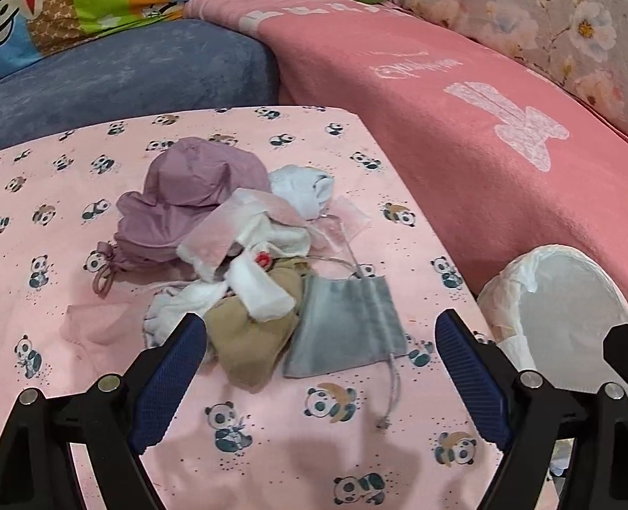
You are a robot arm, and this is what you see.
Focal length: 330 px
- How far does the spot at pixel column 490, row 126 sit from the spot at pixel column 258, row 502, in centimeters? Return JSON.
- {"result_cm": 50.5}
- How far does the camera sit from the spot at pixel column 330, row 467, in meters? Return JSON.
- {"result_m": 0.181}
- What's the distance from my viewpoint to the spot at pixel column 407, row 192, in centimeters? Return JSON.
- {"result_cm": 35.1}
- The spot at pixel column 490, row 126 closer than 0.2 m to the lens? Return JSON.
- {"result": false}
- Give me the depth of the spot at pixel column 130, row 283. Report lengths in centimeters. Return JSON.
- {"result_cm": 23.6}
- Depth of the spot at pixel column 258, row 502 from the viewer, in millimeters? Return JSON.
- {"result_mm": 161}
